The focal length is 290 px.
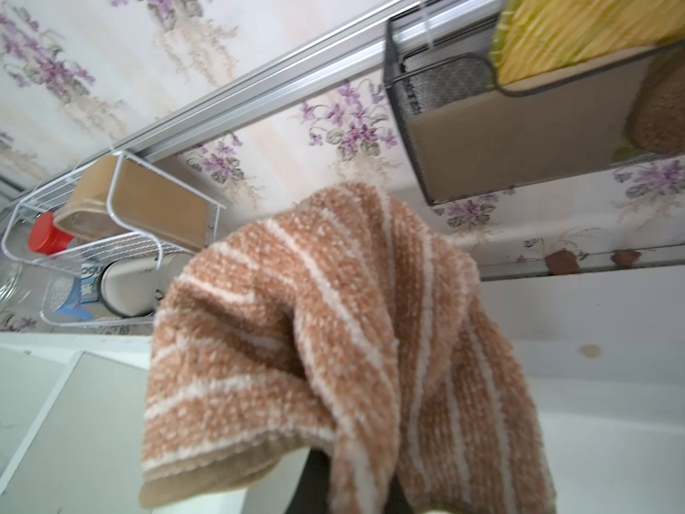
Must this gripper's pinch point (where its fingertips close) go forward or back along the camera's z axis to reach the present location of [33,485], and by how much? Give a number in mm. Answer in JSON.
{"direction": "forward", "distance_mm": 82}

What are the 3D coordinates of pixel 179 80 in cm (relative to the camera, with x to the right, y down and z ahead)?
(-19.9, -20.0, 34.9)

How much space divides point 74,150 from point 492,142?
592 millimetres

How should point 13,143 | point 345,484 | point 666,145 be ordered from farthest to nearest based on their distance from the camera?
1. point 13,143
2. point 666,145
3. point 345,484

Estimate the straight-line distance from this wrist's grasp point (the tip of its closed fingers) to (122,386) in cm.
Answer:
22.4

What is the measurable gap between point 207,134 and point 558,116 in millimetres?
352

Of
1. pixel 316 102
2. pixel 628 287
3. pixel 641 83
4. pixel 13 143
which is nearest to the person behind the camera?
pixel 641 83

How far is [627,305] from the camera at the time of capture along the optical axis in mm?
388

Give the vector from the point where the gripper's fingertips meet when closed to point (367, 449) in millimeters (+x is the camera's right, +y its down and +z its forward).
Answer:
(5, -12, -33)

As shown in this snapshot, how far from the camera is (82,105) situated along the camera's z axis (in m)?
0.39

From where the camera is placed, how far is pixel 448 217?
0.46 m

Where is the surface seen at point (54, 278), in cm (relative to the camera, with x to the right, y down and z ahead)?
(-44.3, 3.0, 44.2)

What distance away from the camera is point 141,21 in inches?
11.87

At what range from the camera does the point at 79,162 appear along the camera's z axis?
17.98 inches

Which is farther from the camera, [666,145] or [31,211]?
[31,211]

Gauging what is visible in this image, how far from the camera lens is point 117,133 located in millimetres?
419

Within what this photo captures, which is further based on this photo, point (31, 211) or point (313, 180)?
point (31, 211)

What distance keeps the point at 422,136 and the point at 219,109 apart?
0.762ft

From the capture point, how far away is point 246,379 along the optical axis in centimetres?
7.5

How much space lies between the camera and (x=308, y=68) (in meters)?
0.28

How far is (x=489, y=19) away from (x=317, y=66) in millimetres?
146

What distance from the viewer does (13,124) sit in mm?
425

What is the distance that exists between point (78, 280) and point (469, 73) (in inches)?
22.97

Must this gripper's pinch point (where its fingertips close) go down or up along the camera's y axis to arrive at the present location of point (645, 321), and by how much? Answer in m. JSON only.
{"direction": "down", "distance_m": 0.027}

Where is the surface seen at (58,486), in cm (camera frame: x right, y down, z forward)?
(-18.5, 13.9, 18.7)

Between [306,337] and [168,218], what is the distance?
388 mm

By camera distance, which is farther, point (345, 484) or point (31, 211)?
point (31, 211)
